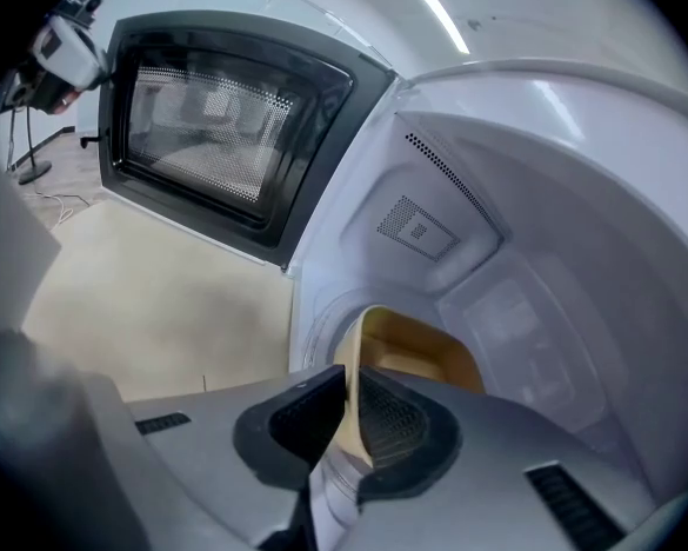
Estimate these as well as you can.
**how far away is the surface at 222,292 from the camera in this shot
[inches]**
Around 7.5 in.

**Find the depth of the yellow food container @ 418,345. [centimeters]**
Around 16.7 cm.

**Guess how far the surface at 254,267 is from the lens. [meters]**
Around 0.231 m.

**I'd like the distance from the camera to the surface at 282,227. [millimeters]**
Around 197 mm.

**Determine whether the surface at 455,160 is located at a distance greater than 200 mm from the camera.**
No.

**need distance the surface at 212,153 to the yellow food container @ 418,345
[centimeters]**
Around 30.1 cm.

